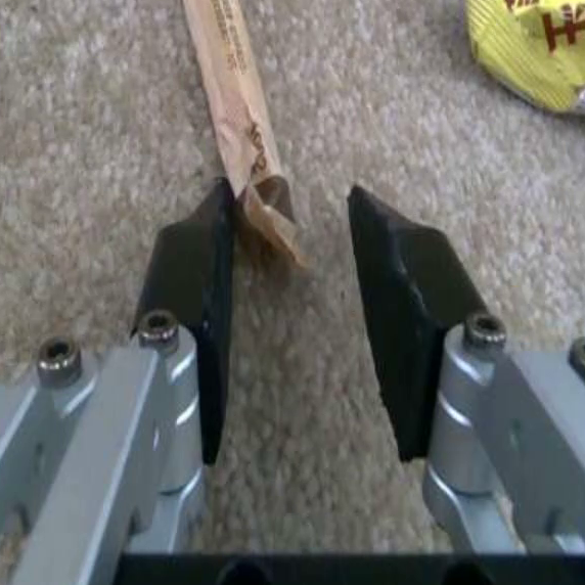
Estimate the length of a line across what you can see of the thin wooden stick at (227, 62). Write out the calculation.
Actual span ≈ 1.5 cm
Edges: (201, 70), (253, 56)
Apparent span = √((253 - 201)² + (70 - 56)²) = 54 px
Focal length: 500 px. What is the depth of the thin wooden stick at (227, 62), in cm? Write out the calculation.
Distance from the camera = focal length · actual span / apparent span = 500 · 1.5 / 54 = 13.9 cm
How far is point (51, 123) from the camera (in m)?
0.127
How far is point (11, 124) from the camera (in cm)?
12.3
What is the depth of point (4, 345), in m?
0.101
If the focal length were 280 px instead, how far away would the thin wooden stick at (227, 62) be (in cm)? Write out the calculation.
Distance from the camera = focal length · actual span / apparent span = 280 · 1.5 / 54 = 7.8 cm
